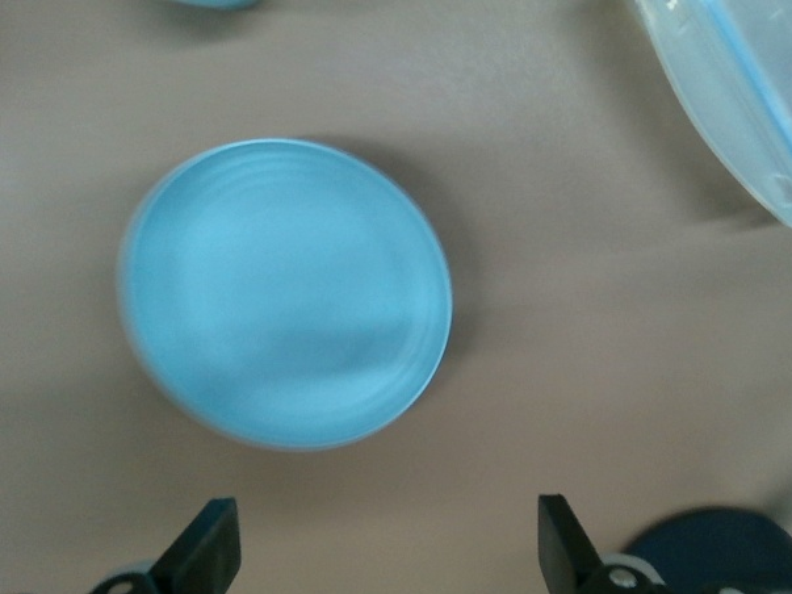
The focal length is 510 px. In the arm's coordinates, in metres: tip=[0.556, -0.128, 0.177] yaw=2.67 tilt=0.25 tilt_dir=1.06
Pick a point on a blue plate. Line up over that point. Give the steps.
Blue plate: pixel (289, 291)
Where the gripper would land: (406, 310)
Offset right in the image ≈ -0.076 m
Offset up in the image ≈ 0.014 m
Image right, in the arm's axes = (cos(yaw), sin(yaw)) = (cos(2.67), sin(2.67)) = (-0.891, 0.454)
Image up, in the arm's axes = (-sin(yaw), cos(yaw)) = (-0.454, -0.891)
Move = offset right × image right + offset up × image up = -0.076 × (-0.891, 0.454) + 0.014 × (-0.454, -0.891) = (0.061, -0.047) m
Goal = tip + move = (0.556, -0.128) + (0.061, -0.047) = (0.617, -0.175) m
Length of the move = √(0.061² + (-0.047)²) = 0.077 m
Already lined up (within 0.02 m)? 0.077 ≥ 0.02, so no
